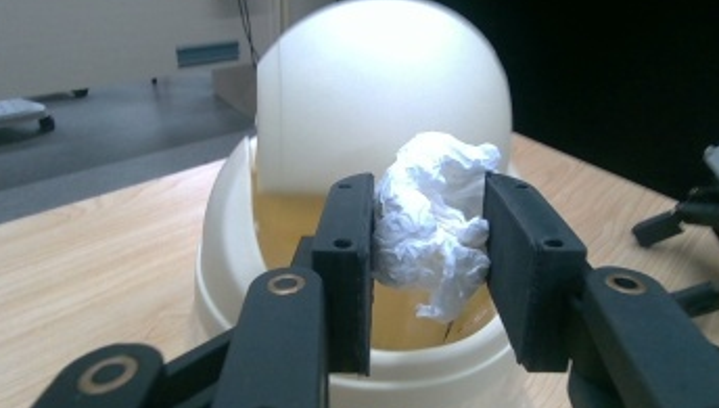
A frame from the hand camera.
**Question:** Of the point at x=678, y=170 and the point at x=598, y=310, which has the smaller depth?
**Answer:** The point at x=598, y=310

**Question:** Locate a crumpled white paper wad and estimate the distance from the camera (centimetres). It may not be in the frame, in which case answer 'NOT_FOUND'.
**Answer:** x=433, y=216, 10.0 cm

**Question:** How far away does the point at x=452, y=82 sit from the point where this was shot?
**Answer:** 14.8 cm

